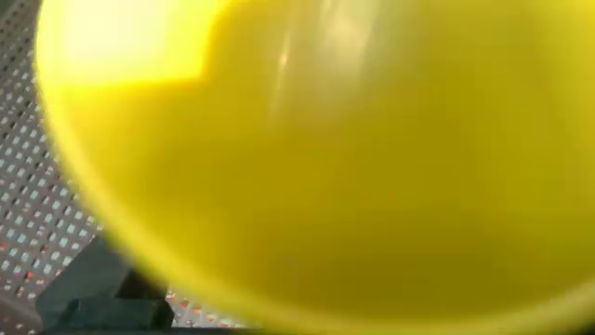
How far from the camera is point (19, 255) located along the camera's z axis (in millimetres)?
244

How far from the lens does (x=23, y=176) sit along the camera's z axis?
0.870 feet

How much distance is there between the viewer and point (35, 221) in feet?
0.839
